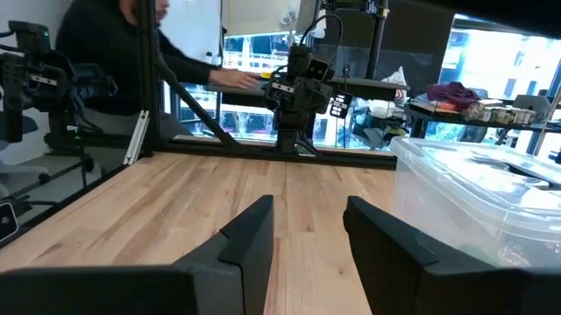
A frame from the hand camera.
What is the true 3D distance from the surface at x=39, y=82 to the surface at x=209, y=145?
A) 87.2 cm
B) 43.1 cm
C) 356.5 cm
D) 176.3 cm
B)
how much farther is the surface at x=282, y=24 compared to the surface at x=21, y=267
A) 543.0 cm
B) 301.0 cm
B)
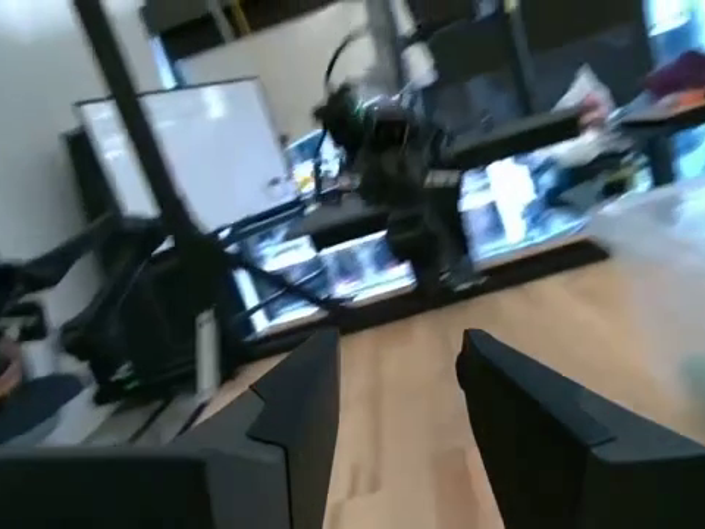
What is the true 3D distance from the surface at x=168, y=47 to the surface at x=165, y=487?
A) 630.0 cm
B) 216.9 cm
C) 369.7 cm
D) 1073.7 cm
C)
how much farther is the surface at x=213, y=182 compared to the surface at x=463, y=216
A) 229.5 cm
B) 340.2 cm
A)
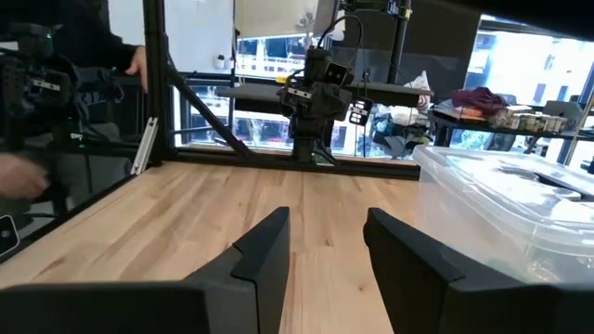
What is the true 3D distance from the surface at x=313, y=168 to the surface at x=511, y=77?
A) 598.9 cm
B) 254.7 cm
C) 166.1 cm
D) 390.6 cm
D)
how much farther is the surface at x=201, y=87 compared to the surface at x=252, y=109
A) 200.8 cm
B) 348.0 cm
A)
